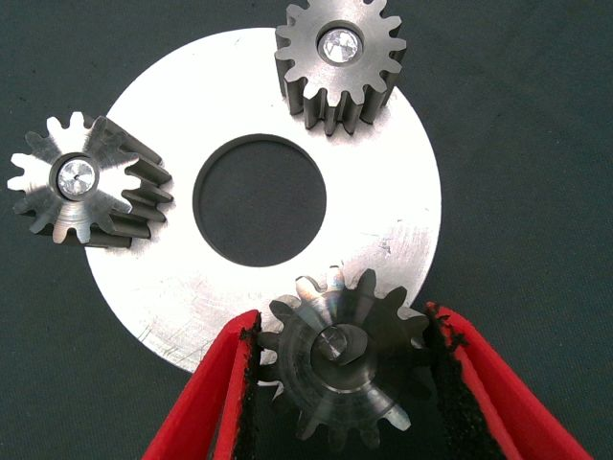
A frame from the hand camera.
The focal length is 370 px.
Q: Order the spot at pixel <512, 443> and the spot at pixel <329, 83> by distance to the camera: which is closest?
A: The spot at pixel <512, 443>.
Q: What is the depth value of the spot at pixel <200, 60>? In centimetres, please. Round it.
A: About 15 centimetres.
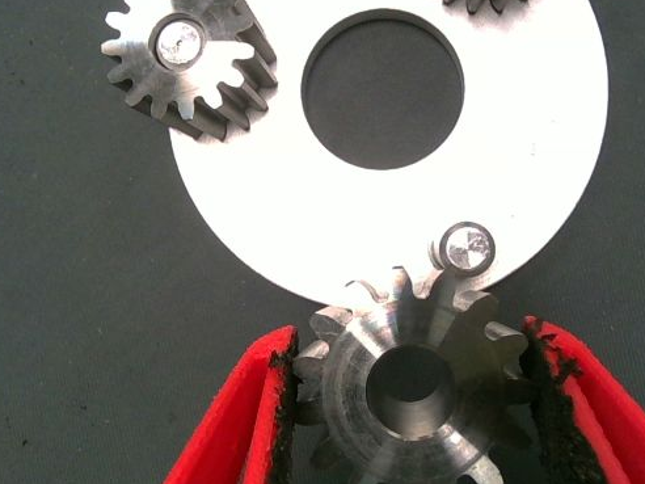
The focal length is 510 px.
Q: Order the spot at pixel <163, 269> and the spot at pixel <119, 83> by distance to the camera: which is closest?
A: The spot at pixel <119, 83>.
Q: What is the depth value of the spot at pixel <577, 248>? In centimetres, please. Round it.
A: About 15 centimetres.
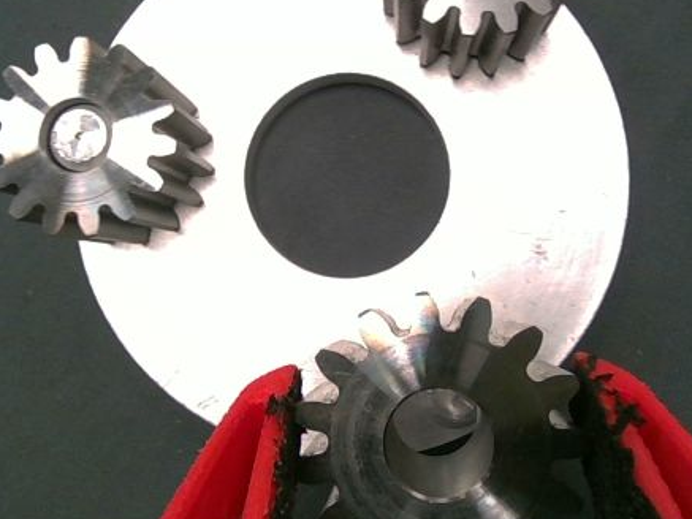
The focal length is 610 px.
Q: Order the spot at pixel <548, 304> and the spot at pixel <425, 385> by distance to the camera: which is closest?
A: The spot at pixel <425, 385>.
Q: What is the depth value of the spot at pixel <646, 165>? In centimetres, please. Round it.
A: About 15 centimetres.
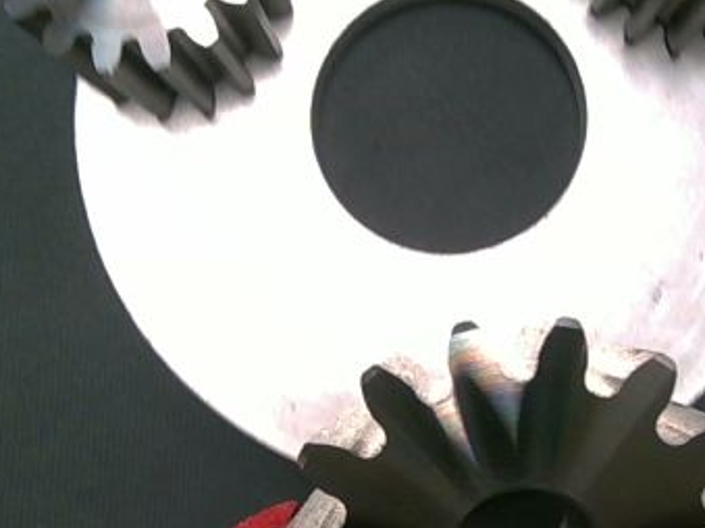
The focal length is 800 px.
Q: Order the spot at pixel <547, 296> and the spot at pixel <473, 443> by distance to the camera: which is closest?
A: The spot at pixel <473, 443>.
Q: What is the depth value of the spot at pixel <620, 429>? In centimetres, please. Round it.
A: About 7 centimetres.
